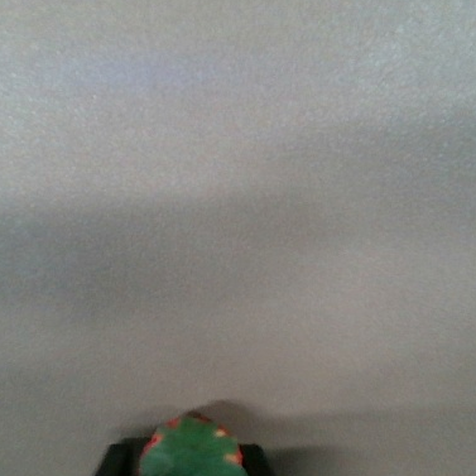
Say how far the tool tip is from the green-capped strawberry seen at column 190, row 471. 34 mm.
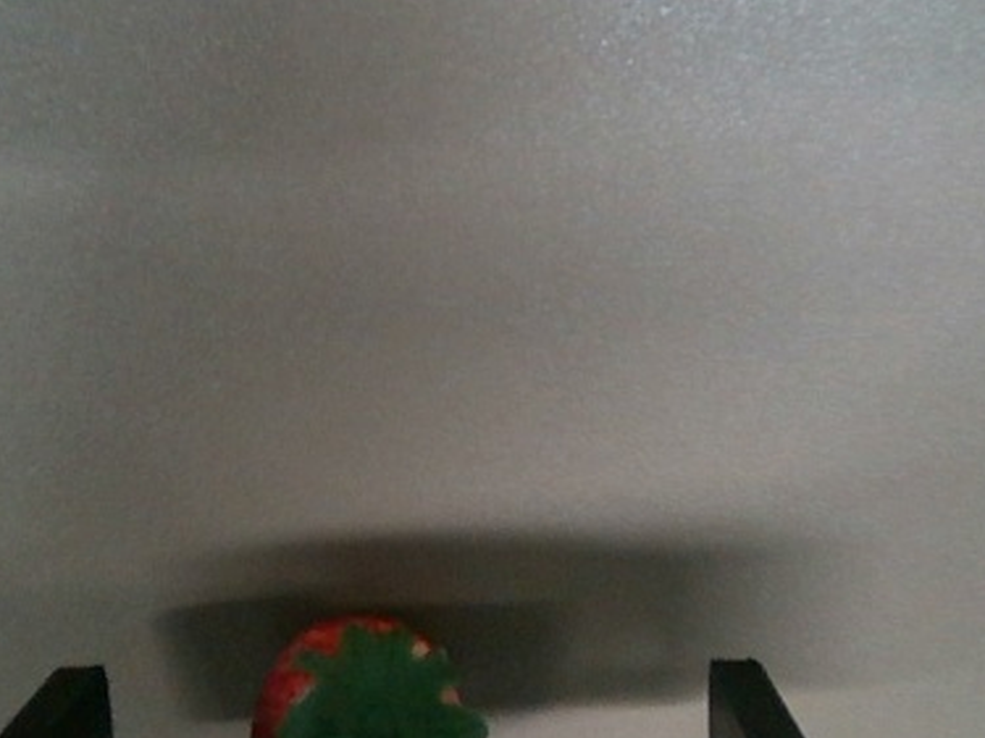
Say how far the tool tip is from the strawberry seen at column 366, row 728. 24 mm.
